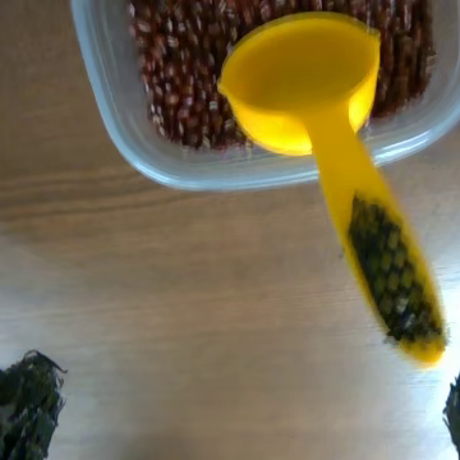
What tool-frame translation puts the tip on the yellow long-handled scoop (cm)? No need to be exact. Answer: Right: 2 cm / up: 6 cm / forward: 11 cm.
